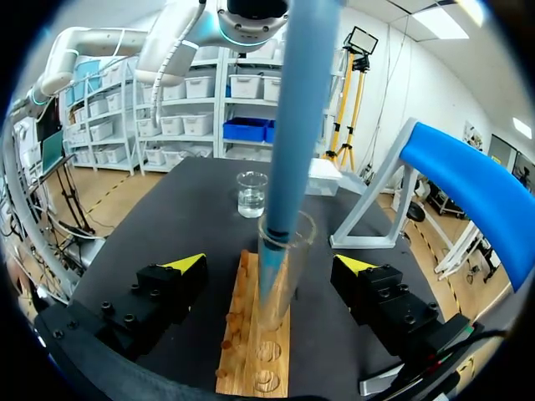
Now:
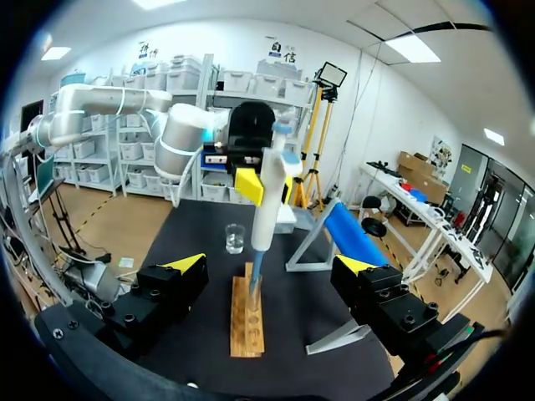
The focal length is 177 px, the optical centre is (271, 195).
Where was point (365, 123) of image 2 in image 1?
[398, 100]
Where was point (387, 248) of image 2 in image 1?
[422, 237]
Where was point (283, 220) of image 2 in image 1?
[323, 174]
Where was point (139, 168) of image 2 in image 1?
[158, 145]
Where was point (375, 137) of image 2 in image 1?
[409, 116]
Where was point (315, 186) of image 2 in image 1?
[348, 163]
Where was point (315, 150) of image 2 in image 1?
[349, 123]
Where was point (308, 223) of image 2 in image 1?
[355, 184]
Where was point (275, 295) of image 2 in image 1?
[314, 288]
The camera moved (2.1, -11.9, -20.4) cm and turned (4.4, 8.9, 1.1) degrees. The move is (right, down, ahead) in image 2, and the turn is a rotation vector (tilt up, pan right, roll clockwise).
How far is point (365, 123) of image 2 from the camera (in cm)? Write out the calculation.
Match in image 1: (398, 100)
Lens distortion: too large to triangulate
Estimated depth ~ 234.6 cm
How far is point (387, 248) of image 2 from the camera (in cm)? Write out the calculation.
Match in image 1: (422, 237)
Lens distortion: too large to triangulate
Estimated depth ~ 189.6 cm
